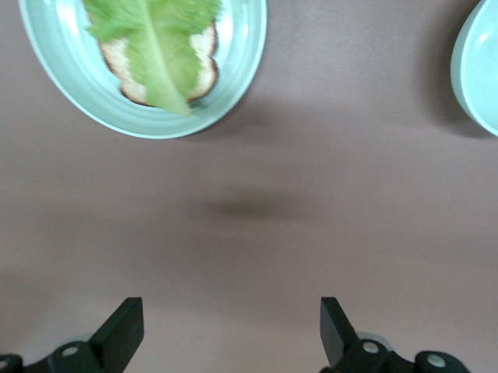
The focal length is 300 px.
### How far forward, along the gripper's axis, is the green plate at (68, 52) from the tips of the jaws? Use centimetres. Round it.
12 cm

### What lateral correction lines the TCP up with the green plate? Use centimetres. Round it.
left: 15 cm

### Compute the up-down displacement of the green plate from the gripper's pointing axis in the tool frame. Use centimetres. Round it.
up: 18 cm

